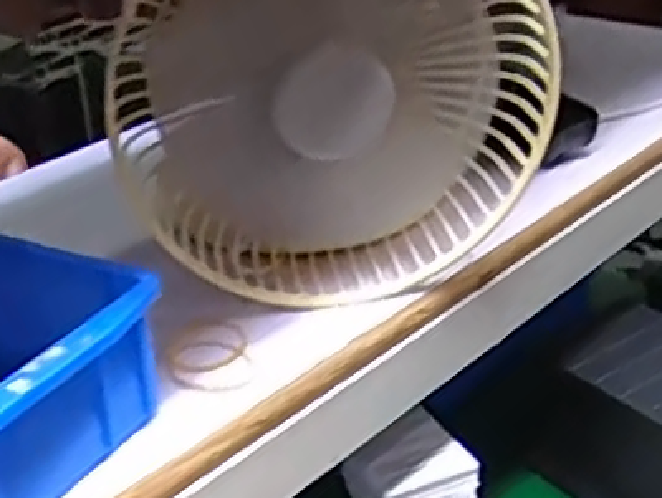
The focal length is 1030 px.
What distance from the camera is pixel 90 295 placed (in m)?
0.414

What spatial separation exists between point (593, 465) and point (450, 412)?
120 mm

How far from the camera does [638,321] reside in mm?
728

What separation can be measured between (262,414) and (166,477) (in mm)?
50

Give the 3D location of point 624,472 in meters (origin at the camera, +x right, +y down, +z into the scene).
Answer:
(0.185, 0.141, 0.669)

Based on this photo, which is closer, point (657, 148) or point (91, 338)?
point (91, 338)

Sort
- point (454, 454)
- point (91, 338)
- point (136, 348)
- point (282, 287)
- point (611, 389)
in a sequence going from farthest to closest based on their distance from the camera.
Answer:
point (611, 389) → point (454, 454) → point (282, 287) → point (136, 348) → point (91, 338)

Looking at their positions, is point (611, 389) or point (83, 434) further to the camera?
point (611, 389)

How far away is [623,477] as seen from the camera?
0.673 meters

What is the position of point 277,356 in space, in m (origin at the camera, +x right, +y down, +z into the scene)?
(-0.024, 0.047, 0.456)

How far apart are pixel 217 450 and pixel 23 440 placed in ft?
0.290

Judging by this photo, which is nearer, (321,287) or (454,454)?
(321,287)

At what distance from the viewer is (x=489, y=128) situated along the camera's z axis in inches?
19.61

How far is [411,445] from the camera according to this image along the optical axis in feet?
1.904

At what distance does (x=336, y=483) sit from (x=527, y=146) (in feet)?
0.779

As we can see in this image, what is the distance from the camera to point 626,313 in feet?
2.419

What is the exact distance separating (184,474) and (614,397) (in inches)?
12.86

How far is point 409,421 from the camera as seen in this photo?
1.975ft

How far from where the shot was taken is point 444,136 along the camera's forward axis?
0.516m

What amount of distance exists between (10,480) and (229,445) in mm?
96

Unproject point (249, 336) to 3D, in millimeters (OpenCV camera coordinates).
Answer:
(-37, 40, 467)

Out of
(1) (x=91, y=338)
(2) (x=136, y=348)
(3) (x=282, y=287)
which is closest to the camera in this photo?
(1) (x=91, y=338)

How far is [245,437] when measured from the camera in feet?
1.390
